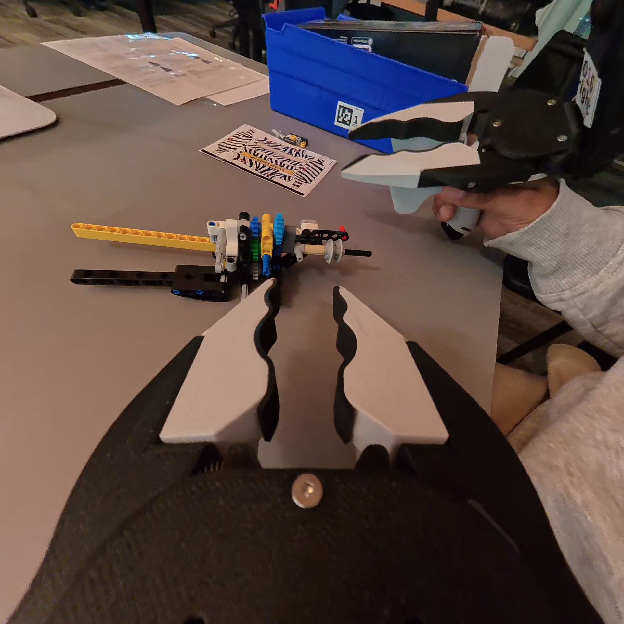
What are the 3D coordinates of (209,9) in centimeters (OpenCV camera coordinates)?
(-141.8, -418.1, 361.9)

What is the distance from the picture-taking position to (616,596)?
108 millimetres

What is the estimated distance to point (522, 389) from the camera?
214 mm

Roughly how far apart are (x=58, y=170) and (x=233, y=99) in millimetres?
288

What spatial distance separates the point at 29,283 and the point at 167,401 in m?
0.20

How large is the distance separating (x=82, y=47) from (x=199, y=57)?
0.19m

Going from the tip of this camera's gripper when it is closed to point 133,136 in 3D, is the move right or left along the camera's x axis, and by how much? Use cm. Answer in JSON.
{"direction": "left", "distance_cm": 21.5}

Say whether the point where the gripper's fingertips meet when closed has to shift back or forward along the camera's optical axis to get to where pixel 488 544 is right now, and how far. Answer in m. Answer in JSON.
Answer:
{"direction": "back", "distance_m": 0.109}

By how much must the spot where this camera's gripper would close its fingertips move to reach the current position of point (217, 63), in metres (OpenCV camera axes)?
(-0.182, -0.462, 0.350)

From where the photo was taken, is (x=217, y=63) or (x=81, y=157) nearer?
(x=81, y=157)

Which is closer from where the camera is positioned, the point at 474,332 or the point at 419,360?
the point at 419,360

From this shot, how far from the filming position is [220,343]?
9.2 centimetres

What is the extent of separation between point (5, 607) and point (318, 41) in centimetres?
53.4

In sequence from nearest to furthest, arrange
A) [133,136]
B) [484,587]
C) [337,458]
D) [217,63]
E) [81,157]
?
[484,587] < [337,458] < [81,157] < [133,136] < [217,63]

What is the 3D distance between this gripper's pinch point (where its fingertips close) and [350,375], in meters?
0.08

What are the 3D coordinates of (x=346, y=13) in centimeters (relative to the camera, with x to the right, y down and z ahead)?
(41.3, -357.0, 312.7)

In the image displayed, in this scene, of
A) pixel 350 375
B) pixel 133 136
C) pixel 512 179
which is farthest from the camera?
pixel 133 136

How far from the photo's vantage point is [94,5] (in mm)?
2853

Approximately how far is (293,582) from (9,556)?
0.16m

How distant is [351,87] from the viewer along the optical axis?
35.9 centimetres

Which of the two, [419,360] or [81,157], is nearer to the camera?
[419,360]

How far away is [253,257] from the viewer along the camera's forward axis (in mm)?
192

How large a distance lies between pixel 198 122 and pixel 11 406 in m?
0.38

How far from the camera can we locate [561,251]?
0.24 metres

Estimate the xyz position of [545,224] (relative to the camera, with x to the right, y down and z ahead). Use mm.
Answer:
(205, -77, 230)

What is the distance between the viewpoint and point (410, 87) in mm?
332

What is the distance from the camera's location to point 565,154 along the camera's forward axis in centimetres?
17.6
